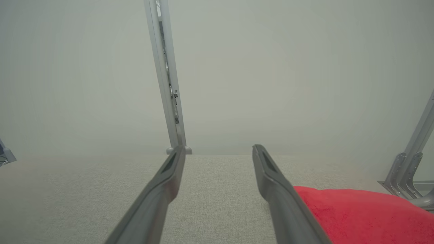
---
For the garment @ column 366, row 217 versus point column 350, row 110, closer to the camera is the garment @ column 366, row 217.
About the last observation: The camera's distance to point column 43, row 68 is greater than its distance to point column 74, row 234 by 42.4 cm.
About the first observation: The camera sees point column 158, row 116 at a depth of 73.5 cm.
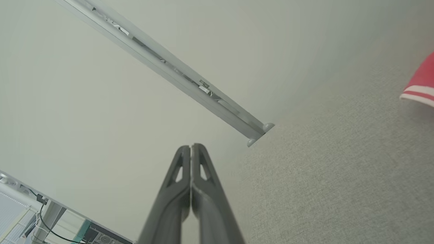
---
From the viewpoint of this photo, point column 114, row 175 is 98.2 cm away.
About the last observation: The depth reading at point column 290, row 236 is 25.3 cm.
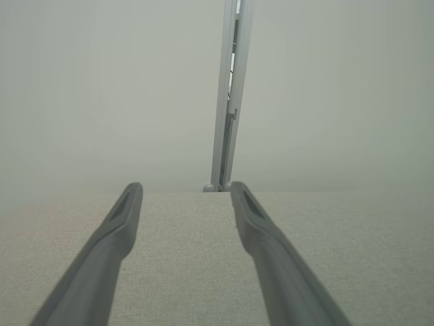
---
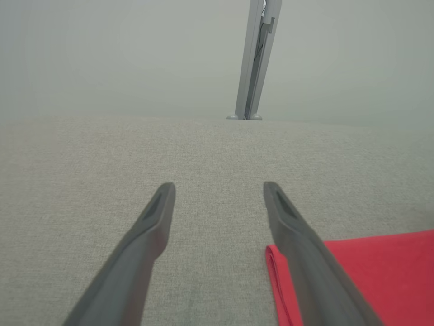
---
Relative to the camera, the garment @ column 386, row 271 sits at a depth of 18.0 cm.
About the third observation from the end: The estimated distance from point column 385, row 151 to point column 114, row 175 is 100.1 cm.
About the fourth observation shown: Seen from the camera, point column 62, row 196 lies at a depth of 23.7 cm.
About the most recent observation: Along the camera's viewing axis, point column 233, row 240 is 20.5 cm out.
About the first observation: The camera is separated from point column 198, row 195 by 32.3 cm.
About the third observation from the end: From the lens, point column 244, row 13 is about 61.4 cm away.
